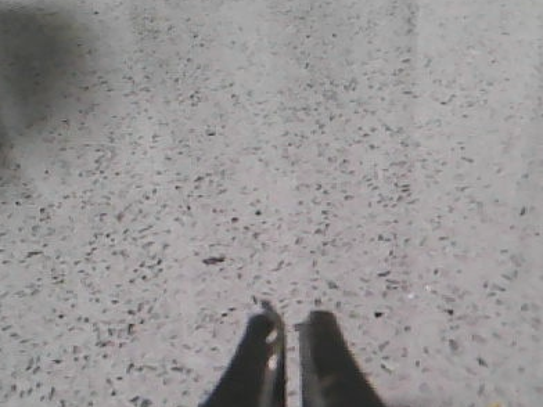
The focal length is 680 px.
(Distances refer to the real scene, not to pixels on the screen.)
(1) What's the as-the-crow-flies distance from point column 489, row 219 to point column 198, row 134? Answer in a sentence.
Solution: Going straight from point column 489, row 219 to point column 198, row 134 covers 10.6 cm.
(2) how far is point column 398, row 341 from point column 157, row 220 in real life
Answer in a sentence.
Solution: A straight line from point column 157, row 220 to point column 398, row 341 would be 8.4 cm long.
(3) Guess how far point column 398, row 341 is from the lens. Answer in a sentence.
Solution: In this image, the depth of point column 398, row 341 is roughly 16.5 cm.
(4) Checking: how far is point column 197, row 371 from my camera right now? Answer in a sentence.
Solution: In camera coordinates, point column 197, row 371 has a depth of 16.4 cm.
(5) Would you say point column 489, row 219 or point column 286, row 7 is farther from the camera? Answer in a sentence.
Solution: Looking at point column 489, row 219 and point column 286, row 7, the one further back is point column 286, row 7.
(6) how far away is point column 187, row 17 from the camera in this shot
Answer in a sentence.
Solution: From the viewpoint of this photo, point column 187, row 17 is 32.5 cm away.
